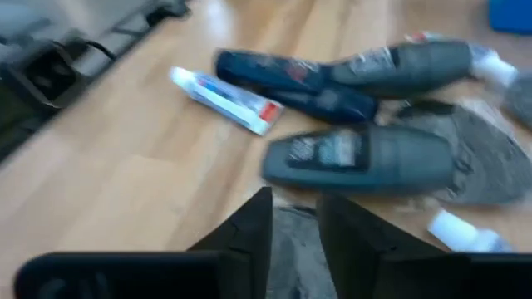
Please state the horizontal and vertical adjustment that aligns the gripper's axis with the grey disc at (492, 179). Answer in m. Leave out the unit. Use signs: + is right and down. [+0.134, +0.022]
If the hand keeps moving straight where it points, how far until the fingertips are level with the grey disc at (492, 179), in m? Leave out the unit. 0.061
